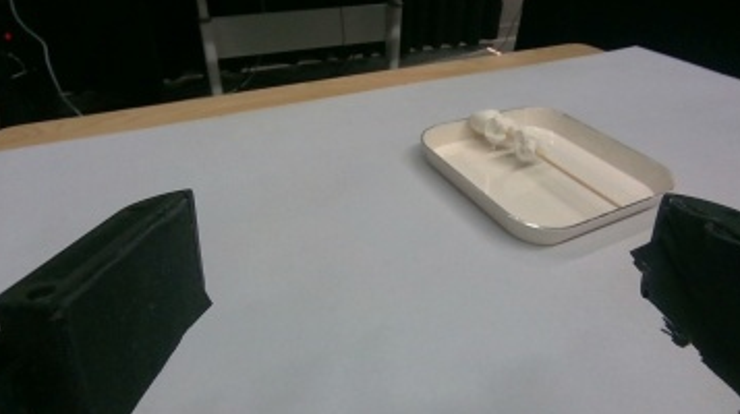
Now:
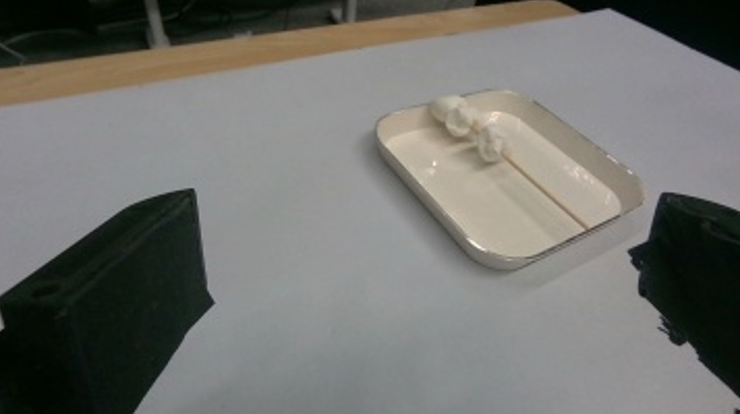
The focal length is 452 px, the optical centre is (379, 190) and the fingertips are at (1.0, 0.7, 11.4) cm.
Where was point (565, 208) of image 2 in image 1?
[600, 195]
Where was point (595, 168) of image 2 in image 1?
[627, 163]
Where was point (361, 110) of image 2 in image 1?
[408, 129]
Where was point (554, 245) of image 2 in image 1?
[591, 218]
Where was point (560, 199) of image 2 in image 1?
[596, 187]
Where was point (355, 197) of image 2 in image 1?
[405, 192]
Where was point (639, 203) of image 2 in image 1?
[670, 186]
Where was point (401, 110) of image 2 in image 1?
[443, 124]
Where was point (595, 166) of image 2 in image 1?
[627, 162]
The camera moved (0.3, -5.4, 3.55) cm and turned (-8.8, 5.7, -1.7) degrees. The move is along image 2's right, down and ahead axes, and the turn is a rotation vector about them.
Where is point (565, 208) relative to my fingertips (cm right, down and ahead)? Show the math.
Same point in image 1: (600, 195)
Lens distortion: small
Without the rotation = (600, 195) rotated by (8.8, -5.7, 1.7) degrees = (549, 132)
Disparity in y = 132 - 208 = -76 px
Pixels from centre = 132 - 190 = -58 px
Depth = (focal length · move down - pixels from centre · move ahead) / disparity = (452 · (-5.4) - (-58) · 3.55) / (-76) = (-2440.8 - (-205.9)) / (-76) = -2234.9 / (-76) = 29.4 cm
Right of the camera = (x - centre x) · depth / focal length = (565 - 379) · 29.4 / 452 = 12.1 cm
Down from the camera = (y - centre y) · depth / focal length = (208 - 190) · 29.4 / 452 = 1.2 cm
Offset = (right, down, depth) - fingertips = (12.1, 1.2, 29.4) - (1.0, 0.7, 11.4) = (11.1, 0.5, 18.0) cm
If I closed now, would that point be between the fingertips? no
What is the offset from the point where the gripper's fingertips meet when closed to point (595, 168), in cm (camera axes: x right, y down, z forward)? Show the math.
Same point in image 1: (627, 163)
Lens distortion: small
Without the rotation = (627, 163) rotated by (8.8, -5.7, 1.7) degrees = (577, 102)
Disparity in y = 102 - 168 = -66 px
Pixels from centre = 102 - 190 = -88 px
Depth = (focal length · move down - pixels from centre · move ahead) / disparity = (452 · (-5.4) - (-88) · 3.55) / (-66) = (-2440.8 - (-312.4)) / (-66) = -2128.4 / (-66) = 32.2 cm
Right of the camera ≈ 15.6 cm
Down from the camera ≈ -1.6 cm
Offset = (right, down, depth) - fingertips = (15.6, -1.6, 32.2) - (1.0, 0.7, 11.4) = (14.6, -2.3, 20.8) cm
If I closed now, would that point be between the fingertips? no
